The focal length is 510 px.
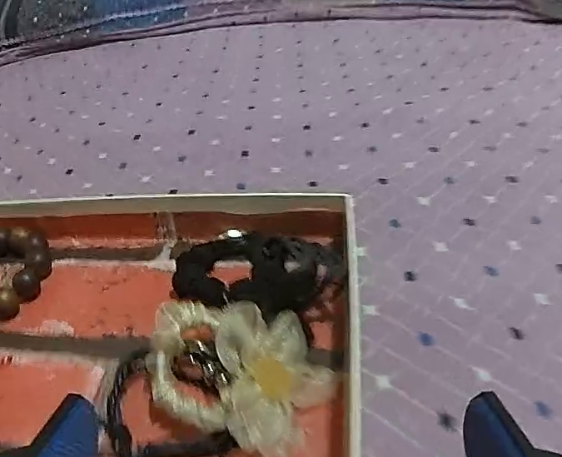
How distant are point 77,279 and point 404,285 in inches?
8.21

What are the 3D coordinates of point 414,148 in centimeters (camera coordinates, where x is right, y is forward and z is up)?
(11.5, 43.3, 7.0)

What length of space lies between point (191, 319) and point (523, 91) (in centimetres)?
49.4

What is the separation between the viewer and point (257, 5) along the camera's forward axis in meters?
0.83

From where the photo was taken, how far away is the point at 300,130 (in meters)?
0.47

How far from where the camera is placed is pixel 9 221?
35.1 cm

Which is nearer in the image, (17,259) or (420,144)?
(17,259)

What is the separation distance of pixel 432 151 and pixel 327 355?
0.787 ft

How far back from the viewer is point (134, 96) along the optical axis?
0.59 metres

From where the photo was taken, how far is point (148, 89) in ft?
2.01

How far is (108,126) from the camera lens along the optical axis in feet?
1.70

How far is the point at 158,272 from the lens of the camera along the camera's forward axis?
320mm

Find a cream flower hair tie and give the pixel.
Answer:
(243, 370)

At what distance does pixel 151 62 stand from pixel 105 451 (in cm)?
61.6

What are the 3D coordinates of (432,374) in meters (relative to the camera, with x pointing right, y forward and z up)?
(0.077, 0.246, -0.073)

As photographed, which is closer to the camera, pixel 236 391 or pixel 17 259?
pixel 236 391

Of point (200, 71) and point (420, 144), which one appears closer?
point (420, 144)

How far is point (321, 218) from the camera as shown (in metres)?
0.33
